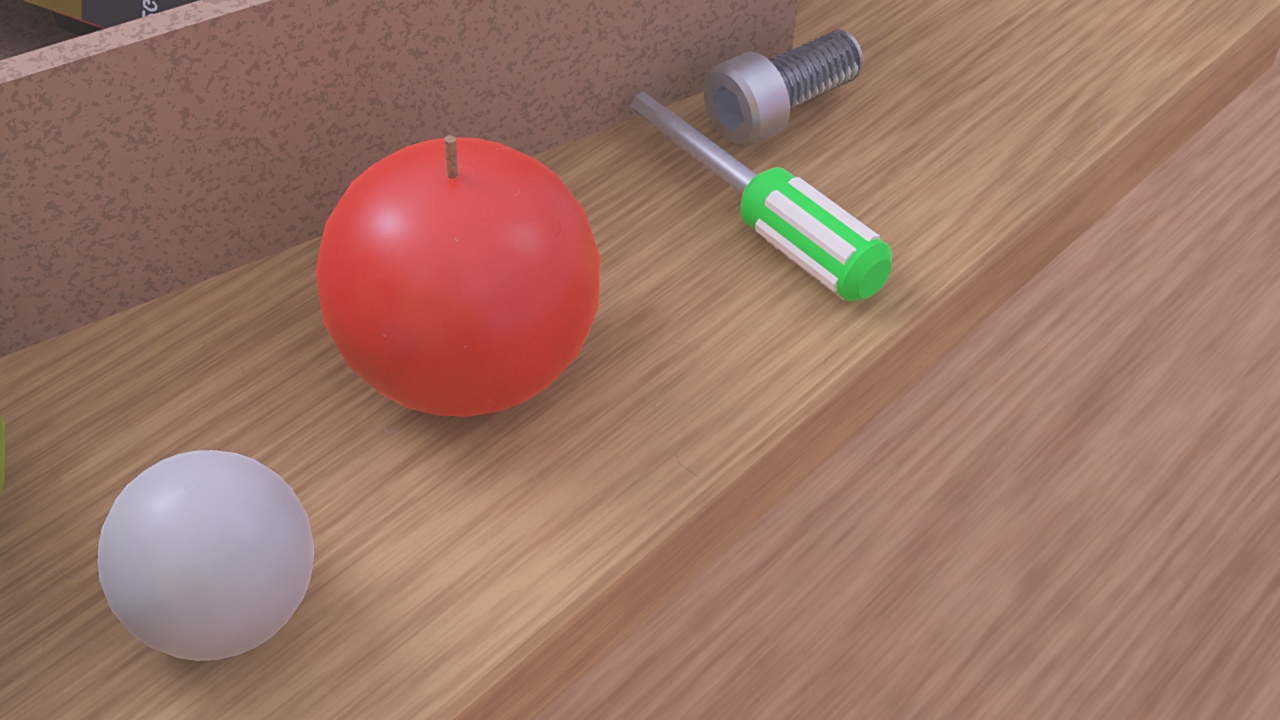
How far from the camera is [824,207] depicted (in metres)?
0.415

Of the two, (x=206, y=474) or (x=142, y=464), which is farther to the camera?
(x=142, y=464)

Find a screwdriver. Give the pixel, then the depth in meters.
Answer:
(788,213), 0.416 meters

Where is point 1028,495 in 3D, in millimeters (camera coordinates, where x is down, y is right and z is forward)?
(102, 291, 1194)

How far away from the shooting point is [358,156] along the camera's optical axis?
42.0cm

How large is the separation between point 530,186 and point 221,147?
88 mm

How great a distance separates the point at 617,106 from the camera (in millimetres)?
464

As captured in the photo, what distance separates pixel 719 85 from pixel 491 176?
119mm

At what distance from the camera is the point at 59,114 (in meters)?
0.362

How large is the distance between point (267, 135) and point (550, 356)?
0.327 ft

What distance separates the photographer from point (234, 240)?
41.4 centimetres

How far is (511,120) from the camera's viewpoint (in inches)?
17.45

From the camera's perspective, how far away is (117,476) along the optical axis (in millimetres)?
369

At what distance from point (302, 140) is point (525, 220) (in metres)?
0.086

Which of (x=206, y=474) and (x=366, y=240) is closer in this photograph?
(x=206, y=474)

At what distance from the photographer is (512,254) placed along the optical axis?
0.346m

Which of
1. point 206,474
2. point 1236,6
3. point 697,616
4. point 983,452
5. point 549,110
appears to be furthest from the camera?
point 983,452

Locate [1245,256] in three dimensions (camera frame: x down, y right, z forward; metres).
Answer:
(-0.090, 0.529, 1.393)
